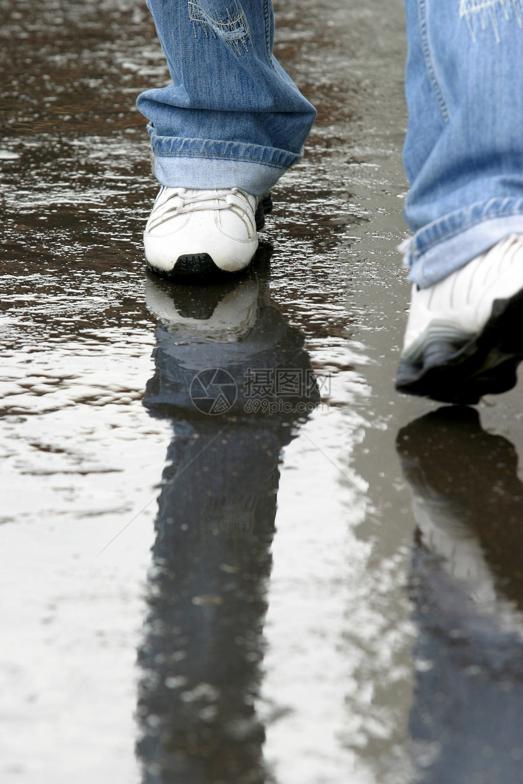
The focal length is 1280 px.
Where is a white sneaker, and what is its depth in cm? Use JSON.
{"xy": [202, 231], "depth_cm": 118.1}
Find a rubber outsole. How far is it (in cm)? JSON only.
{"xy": [205, 259], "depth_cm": 117.0}
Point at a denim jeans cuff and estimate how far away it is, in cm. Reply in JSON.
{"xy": [217, 164], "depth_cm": 123.5}
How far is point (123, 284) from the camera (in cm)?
117.5
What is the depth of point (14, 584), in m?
0.82
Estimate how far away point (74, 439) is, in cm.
94.1
